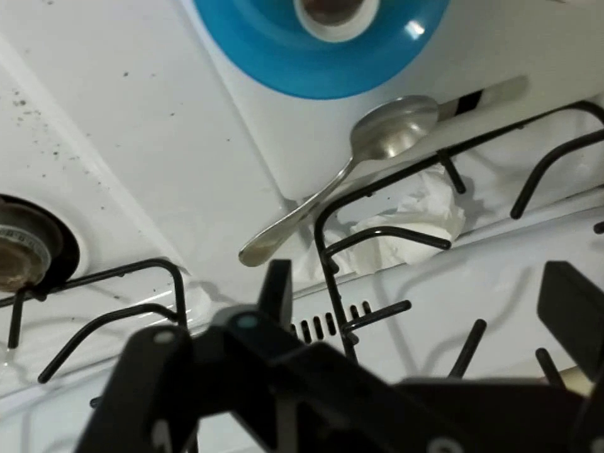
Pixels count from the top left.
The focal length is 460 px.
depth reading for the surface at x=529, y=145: 35.4 cm
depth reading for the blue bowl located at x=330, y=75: 24.3 cm
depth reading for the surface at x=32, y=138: 32.2 cm
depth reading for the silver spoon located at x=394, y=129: 29.9 cm
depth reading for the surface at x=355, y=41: 24.2 cm
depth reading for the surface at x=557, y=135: 34.7 cm
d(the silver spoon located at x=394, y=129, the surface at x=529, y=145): 13.1 cm
